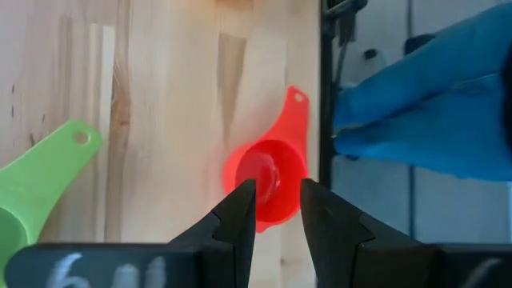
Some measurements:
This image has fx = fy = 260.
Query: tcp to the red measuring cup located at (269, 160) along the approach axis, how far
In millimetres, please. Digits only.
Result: 150
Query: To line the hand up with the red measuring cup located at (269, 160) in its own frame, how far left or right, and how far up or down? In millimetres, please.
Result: right 1; down 49
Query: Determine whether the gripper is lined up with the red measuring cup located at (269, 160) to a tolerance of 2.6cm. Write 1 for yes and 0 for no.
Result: 0
